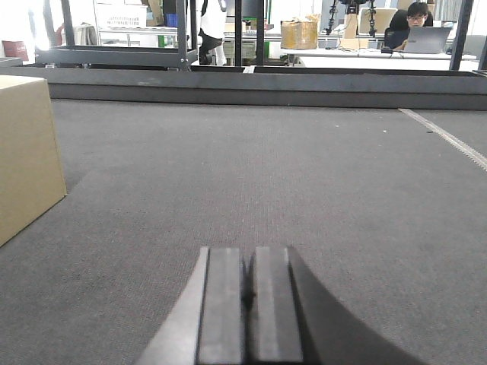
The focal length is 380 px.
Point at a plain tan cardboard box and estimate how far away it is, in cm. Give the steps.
Location: (33, 185)
Endpoints: (33, 77), (33, 220)
Span in the image = 220 - 77 = 143 px
True span ≈ 16.4 cm
Depth = focal length · true span / span in the image = 380 · 16.4 / 143 = 43.6 cm
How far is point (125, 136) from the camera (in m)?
0.736
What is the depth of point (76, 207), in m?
0.470
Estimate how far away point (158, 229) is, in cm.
42.7
